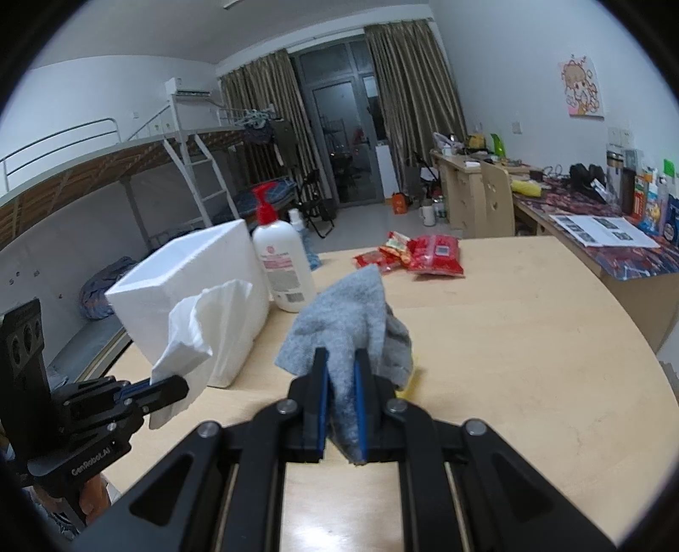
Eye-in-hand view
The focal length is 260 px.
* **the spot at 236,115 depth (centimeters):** 311.4
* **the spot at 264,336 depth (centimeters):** 37.4
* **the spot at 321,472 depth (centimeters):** 18.6
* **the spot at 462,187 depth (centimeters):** 158.1
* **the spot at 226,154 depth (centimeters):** 332.0
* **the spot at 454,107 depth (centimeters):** 255.6
